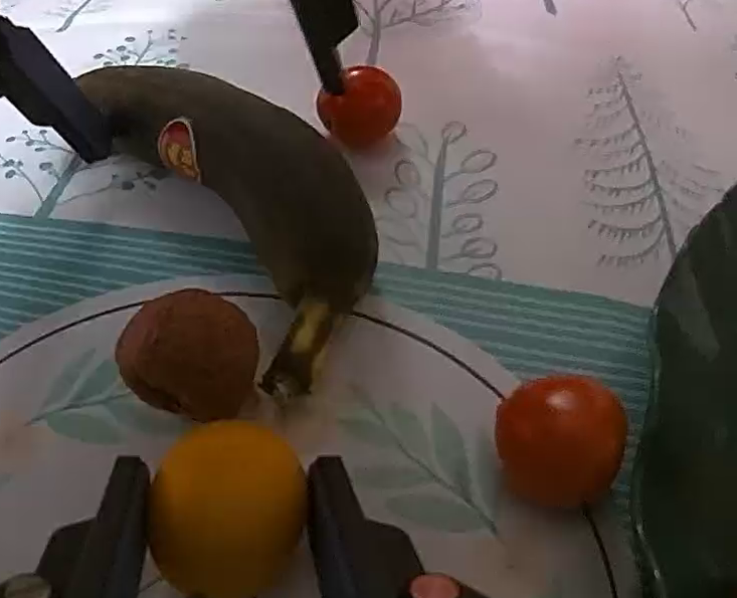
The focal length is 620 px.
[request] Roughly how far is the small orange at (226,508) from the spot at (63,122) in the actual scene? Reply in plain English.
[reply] Taking depth into account, the small orange at (226,508) and the spot at (63,122) are 12.6 cm apart.
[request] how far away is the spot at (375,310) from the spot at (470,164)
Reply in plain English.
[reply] In the real scene, the spot at (470,164) and the spot at (375,310) are separated by 7.0 cm, point to point.
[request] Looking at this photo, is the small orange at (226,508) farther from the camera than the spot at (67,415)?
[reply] nope
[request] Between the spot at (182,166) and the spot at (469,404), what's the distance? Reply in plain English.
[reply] distance from the spot at (182,166) to the spot at (469,404) is roughly 10.8 cm
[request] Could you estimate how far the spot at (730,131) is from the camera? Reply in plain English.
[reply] From the viewpoint of this photo, the spot at (730,131) is 22.8 cm away.
